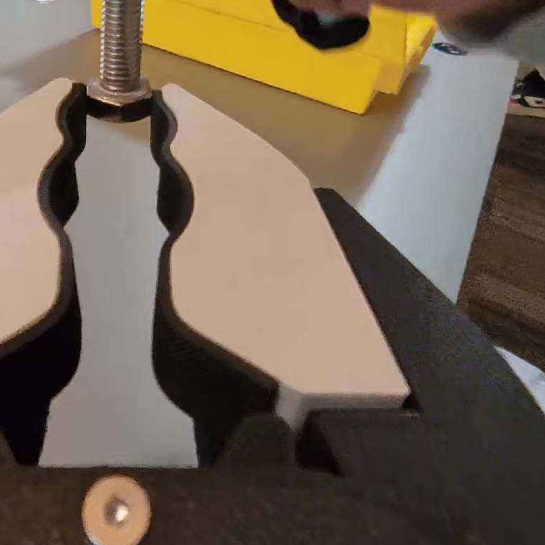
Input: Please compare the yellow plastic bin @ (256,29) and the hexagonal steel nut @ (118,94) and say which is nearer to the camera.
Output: The hexagonal steel nut
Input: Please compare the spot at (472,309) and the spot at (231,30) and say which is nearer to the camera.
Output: The spot at (231,30)
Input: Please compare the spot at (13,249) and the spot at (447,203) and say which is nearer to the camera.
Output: The spot at (13,249)
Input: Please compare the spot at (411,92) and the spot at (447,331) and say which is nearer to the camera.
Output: The spot at (447,331)
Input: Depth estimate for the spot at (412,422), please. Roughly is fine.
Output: 7 centimeters
